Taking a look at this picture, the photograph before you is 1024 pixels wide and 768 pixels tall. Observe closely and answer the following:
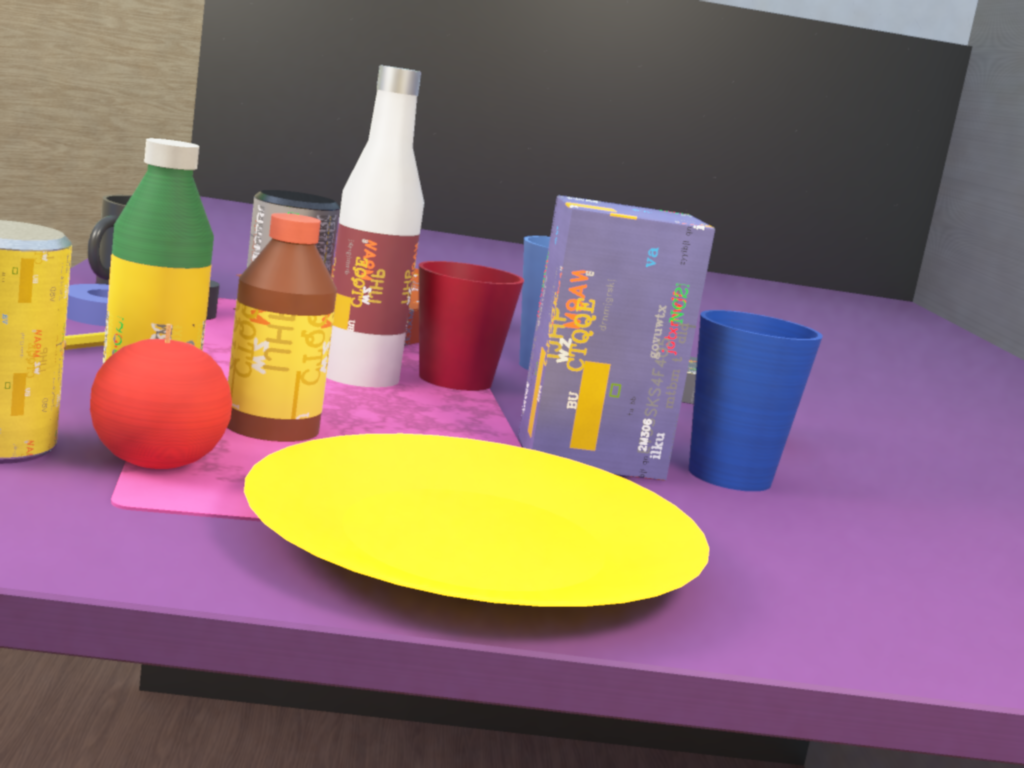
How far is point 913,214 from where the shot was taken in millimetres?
1902

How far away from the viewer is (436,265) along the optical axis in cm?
102.3

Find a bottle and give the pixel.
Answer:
(161, 254)

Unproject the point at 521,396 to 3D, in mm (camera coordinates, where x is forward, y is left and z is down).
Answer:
(1011, -7, 10)

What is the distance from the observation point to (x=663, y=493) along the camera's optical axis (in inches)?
32.50

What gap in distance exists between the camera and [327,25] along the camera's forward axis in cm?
178.9

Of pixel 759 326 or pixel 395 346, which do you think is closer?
pixel 759 326

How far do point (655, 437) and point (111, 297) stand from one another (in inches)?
13.74

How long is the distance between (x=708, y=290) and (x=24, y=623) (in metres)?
1.28

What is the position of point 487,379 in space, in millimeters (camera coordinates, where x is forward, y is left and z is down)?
(1002, 19, -3)

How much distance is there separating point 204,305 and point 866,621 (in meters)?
0.42

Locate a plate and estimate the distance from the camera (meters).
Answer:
[476, 519], 0.707 meters

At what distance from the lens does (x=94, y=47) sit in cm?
424.2

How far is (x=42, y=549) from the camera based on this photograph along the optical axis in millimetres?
595

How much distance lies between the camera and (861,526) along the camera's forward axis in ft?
2.70

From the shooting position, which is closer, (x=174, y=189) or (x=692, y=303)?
(x=174, y=189)

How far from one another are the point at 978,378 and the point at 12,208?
3.56 meters

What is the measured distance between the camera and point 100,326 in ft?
3.34

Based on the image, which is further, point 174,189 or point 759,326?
point 759,326
